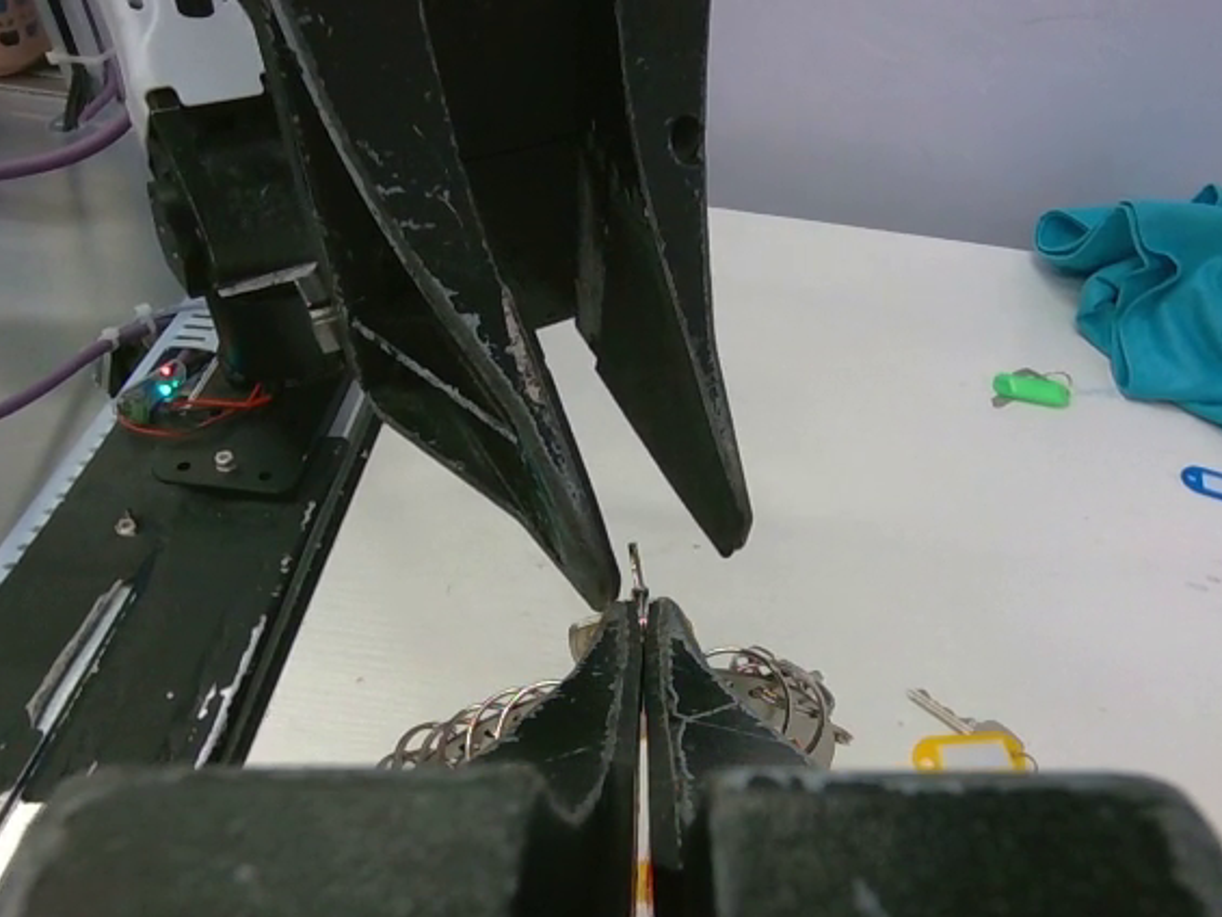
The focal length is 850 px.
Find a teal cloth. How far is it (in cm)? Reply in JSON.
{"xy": [1210, 325], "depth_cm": 53.4}
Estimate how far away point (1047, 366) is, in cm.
55.6
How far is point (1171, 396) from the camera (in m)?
0.54
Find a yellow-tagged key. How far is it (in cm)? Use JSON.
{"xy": [965, 749], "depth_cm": 36.1}
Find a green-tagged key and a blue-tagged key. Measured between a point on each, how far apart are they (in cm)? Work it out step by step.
Green-tagged key: pixel (1030, 388), depth ≈ 53.4 cm
Blue-tagged key: pixel (1220, 485), depth ≈ 49.5 cm
Gap across the image ≈ 11.5 cm
Depth gap = 53.4 − 49.5 = 3.9 cm
Total distance = √(gap across the image² + depth gap²) = √(11.5² + 3.9²) = 12.1 cm
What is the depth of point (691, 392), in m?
0.17
